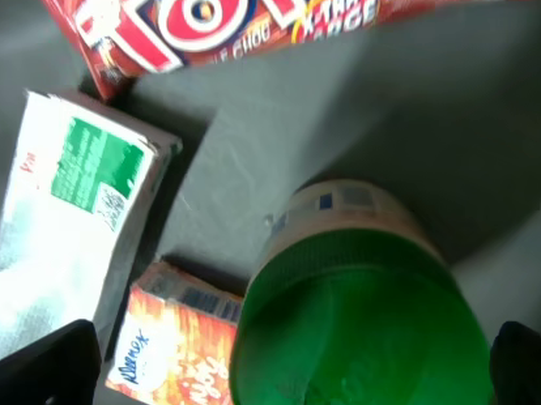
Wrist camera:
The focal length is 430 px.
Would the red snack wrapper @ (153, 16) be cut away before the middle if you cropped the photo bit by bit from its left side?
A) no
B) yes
B
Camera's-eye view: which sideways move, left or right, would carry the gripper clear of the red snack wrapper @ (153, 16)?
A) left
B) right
B
